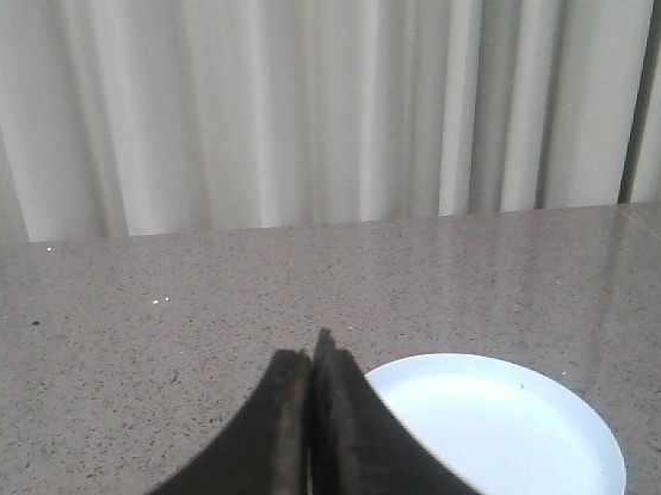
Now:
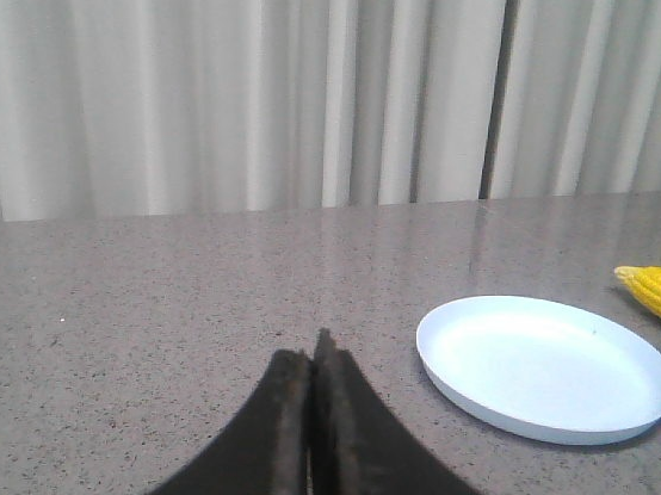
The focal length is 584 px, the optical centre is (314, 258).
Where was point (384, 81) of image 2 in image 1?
[510, 79]
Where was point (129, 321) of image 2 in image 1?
[243, 355]
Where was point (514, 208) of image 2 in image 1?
out of view
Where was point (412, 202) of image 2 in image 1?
[538, 208]
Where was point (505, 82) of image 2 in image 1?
[653, 73]
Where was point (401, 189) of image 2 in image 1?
[526, 194]
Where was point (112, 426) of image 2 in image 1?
hidden
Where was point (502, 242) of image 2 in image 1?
[648, 262]
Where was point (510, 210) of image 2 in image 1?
[655, 218]
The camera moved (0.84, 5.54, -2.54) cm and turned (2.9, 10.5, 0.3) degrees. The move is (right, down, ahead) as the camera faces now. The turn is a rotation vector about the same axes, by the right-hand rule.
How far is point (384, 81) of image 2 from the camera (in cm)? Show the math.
In image 1: (510, 79)
Lens distortion: small
Corrected for the turn = (510, 79) rotated by (-2.9, -10.5, -0.3) degrees = (394, 117)
Disparity in y = 117 - 81 = 36 px
Pixels from centre = 117 - 258 = -141 px
Depth = (focal length · move down - pixels from centre · move ahead) / disparity = (584 · 5.54 - (-141) · (-2.54)) / 36 = (3235.36 - 358.14) / 36 = 2877.22 / 36 = 79.9 cm
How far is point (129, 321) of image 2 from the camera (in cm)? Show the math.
In image 1: (243, 355)
Lens distortion: small
Corrected for the turn = (243, 355) rotated by (-2.9, -10.5, -0.3) degrees = (130, 391)
Disparity in y = 391 - 321 = 70 px
Pixels from centre = 391 - 258 = 133 px
Depth = (focal length · move down - pixels from centre · move ahead) / disparity = (584 · 5.54 - 133 · (-2.54)) / 70 = (3235.36 - (-337.82)) / 70 = 3573.18 / 70 = 51.0 cm
